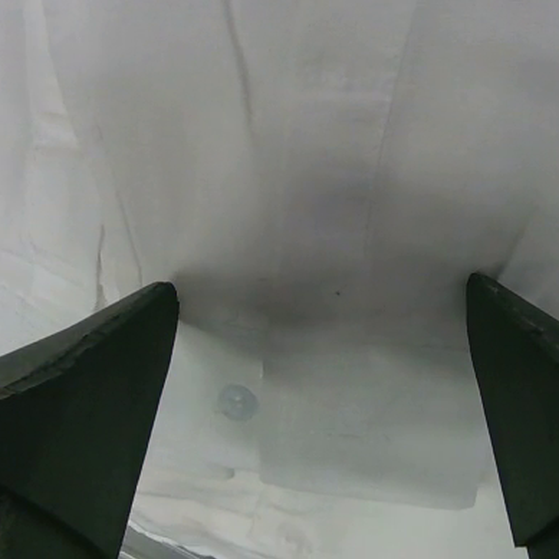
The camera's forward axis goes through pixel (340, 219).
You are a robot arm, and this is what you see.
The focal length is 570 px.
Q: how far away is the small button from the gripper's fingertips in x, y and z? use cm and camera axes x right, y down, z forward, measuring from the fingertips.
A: (-2.8, 3.7, 2.7)
